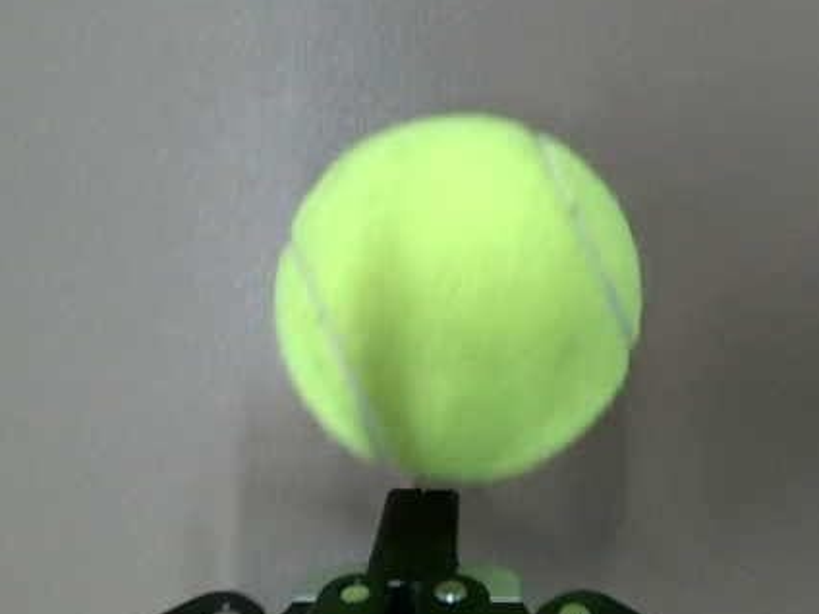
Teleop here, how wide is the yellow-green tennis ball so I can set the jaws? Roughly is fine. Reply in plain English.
About 7 cm.
